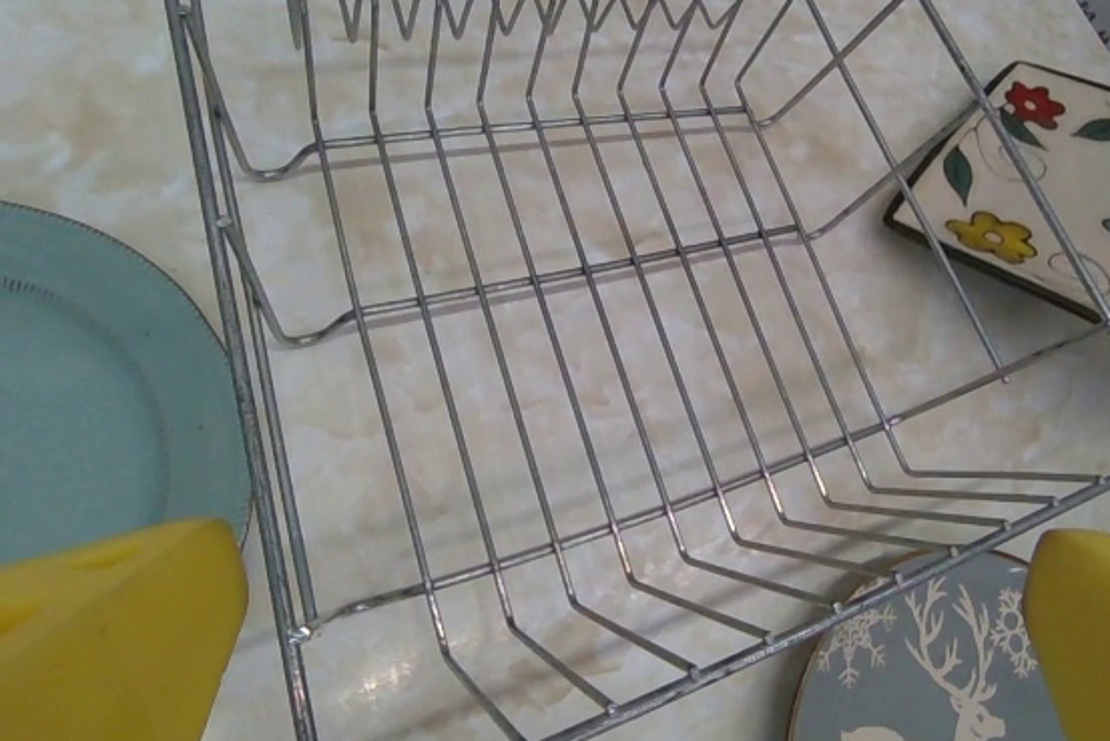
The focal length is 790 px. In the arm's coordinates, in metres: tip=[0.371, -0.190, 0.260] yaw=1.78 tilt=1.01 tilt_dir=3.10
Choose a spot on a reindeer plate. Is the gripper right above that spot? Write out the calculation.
Reindeer plate: pixel (934, 671)
Where the gripper would land: (393, 659)
Offset right in the image ≈ 0.238 m
Offset up in the image ≈ 0.001 m
Image right, in the arm's axes = (cos(yaw), sin(yaw)) = (cos(1.78), sin(1.78)) = (-0.208, 0.978)
Image up, in the arm's axes = (-sin(yaw), cos(yaw)) = (-0.978, -0.208)
Move = offset right * image right + offset up * image up = 0.238 * (-0.208, 0.978) + 0.001 * (-0.978, -0.208) = (-0.050, 0.233) m
Target = tip + move = (0.371, -0.190) + (-0.050, 0.233) = (0.321, 0.043) m
Distance to move = sqrt((-0.050)^2 + 0.233^2) = 0.238 m
Lined up (within 0.02 m)? 0.238 >= 0.02, so no
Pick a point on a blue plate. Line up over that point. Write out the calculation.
Blue plate: pixel (93, 390)
Where the gripper would land: (393, 659)
Offset right in the image ≈ -0.122 m
Offset up in the image ≈ 0.085 m
Image right, in the arm's axes = (cos(yaw), sin(yaw)) = (cos(1.78), sin(1.78)) = (-0.208, 0.978)
Image up, in the arm's axes = (-sin(yaw), cos(yaw)) = (-0.978, -0.208)
Move = offset right * image right + offset up * image up = -0.122 * (-0.208, 0.978) + 0.085 * (-0.978, -0.208) = (-0.058, -0.137) m
Target = tip + move = (0.371, -0.190) + (-0.058, -0.137) = (0.313, -0.327) m
Distance to move = sqrt((-0.058)^2 + (-0.137)^2) = 0.149 m
Lined up to begin with (within 0.02 m)? 0.149 >= 0.02, so no
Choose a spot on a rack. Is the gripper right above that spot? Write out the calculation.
Rack: pixel (605, 290)
Where the gripper would land: (393, 659)
Offset right in the image ≈ 0.077 m
Offset up in the image ≈ 0.168 m
Image right, in the arm's axes = (cos(yaw), sin(yaw)) = (cos(1.78), sin(1.78)) = (-0.208, 0.978)
Image up, in the arm's axes = (-sin(yaw), cos(yaw)) = (-0.978, -0.208)
Move = offset right * image right + offset up * image up = 0.077 * (-0.208, 0.978) + 0.168 * (-0.978, -0.208) = (-0.180, 0.040) m
Target = tip + move = (0.371, -0.190) + (-0.180, 0.040) = (0.191, -0.150) m
Distance to move = sqrt((-0.180)^2 + 0.040^2) = 0.184 m
Lined up (within 0.02 m)? 0.184 >= 0.02, so no
